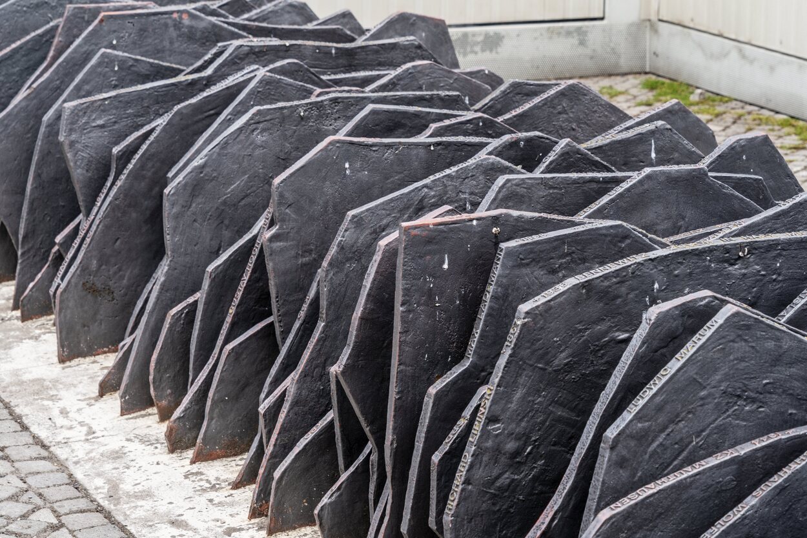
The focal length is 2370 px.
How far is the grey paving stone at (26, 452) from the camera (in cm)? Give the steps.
Opposite edges: (6, 454), (47, 451)
Physical size: about 15.9 cm
Apparent size = sqrt((47 - 6)^2 + (454 - 451)^2) = 41 px
Depth = focal length * physical size / apparent size = 2370 * 15.9 / 41 = 919.1 cm
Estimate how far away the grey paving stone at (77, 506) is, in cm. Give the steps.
Opposite edges: (54, 510), (94, 504)
Physical size: about 14.0 cm
Apparent size = sqrt((94 - 54)^2 + (510 - 504)^2) = 40 px
Depth = focal length * physical size / apparent size = 2370 * 14.0 / 40 = 829.5 cm
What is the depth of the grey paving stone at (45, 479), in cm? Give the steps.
Opposite edges: (27, 483), (68, 476)
Physical size: about 15.2 cm
Apparent size = sqrt((68 - 27)^2 + (483 - 476)^2) = 42 px
Depth = focal length * physical size / apparent size = 2370 * 15.2 / 42 = 857.7 cm
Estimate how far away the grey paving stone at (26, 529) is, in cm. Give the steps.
Opposite edges: (4, 528), (46, 528)
Physical size: about 14.4 cm
Apparent size = 46 - 4 = 42 px
Depth = focal length * physical size / apparent size = 2370 * 14.4 / 42 = 812.6 cm
